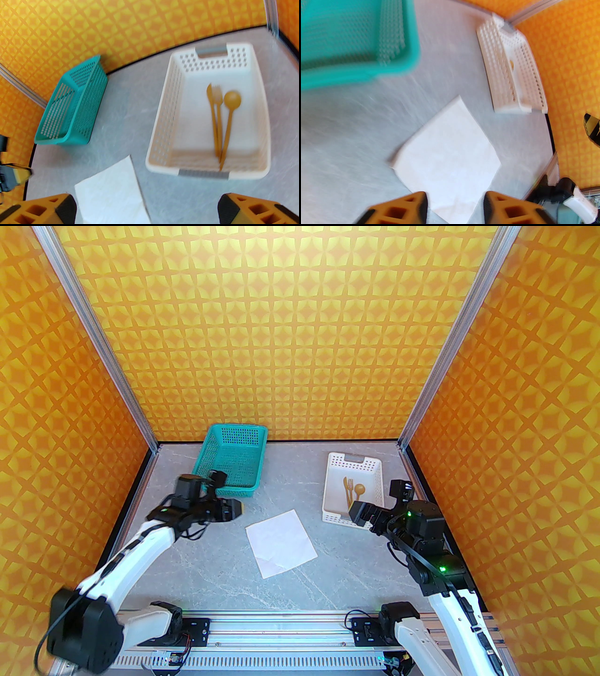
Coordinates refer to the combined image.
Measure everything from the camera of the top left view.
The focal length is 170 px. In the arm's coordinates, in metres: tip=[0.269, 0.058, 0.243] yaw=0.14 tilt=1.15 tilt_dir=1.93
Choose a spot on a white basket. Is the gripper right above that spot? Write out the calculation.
White basket: at (164, 130)
Going straight down, the gripper lands at: (203, 210)
Error right in the image ~ -0.051 m
Error up in the image ~ 0.169 m
Image right, in the arm's axes = (cos(yaw), sin(yaw)) = (cos(0.14), sin(0.14)) = (0.990, 0.140)
Image up, in the arm's axes = (-sin(yaw), cos(yaw)) = (-0.140, 0.990)
Move = error right * image right + error up * image up = -0.051 * (0.990, 0.140) + 0.169 * (-0.140, 0.990) = (-0.074, 0.160) m
Goal = tip + move = (0.269, 0.058) + (-0.074, 0.160) = (0.195, 0.218) m
Length of the move = sqrt((-0.074)**2 + 0.160**2) = 0.176 m
Lined up (within 0.02 m)? 0.176 >= 0.02, so no
